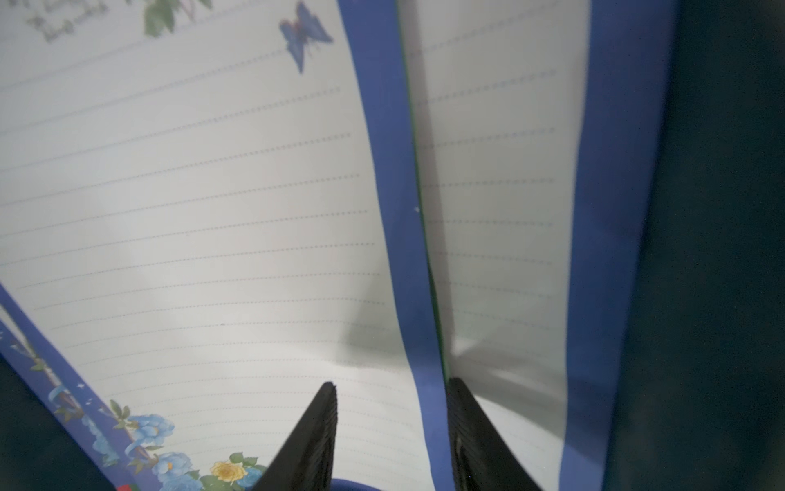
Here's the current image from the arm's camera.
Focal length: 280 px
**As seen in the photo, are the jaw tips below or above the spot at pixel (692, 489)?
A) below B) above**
B

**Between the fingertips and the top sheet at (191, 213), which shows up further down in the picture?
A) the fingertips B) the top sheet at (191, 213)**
A

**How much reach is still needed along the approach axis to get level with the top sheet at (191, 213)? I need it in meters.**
0.019 meters

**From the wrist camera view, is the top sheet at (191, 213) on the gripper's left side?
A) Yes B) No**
A

